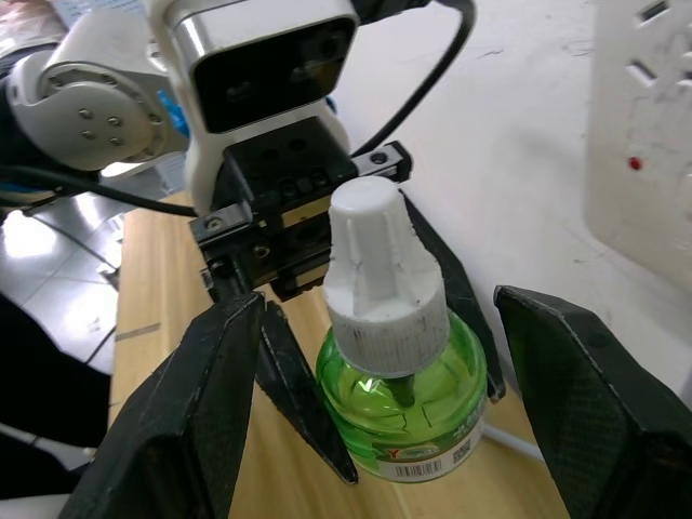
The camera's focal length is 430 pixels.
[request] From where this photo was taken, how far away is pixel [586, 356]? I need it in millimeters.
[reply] 69 millimeters
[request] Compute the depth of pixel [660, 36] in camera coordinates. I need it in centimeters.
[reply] 10.2 centimeters
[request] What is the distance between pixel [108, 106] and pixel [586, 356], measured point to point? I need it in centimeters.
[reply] 20.2 centimeters
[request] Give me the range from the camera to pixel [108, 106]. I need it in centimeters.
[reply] 18.4 centimeters
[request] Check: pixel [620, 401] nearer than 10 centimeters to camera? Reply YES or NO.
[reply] YES
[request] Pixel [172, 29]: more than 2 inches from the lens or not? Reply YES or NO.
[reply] YES
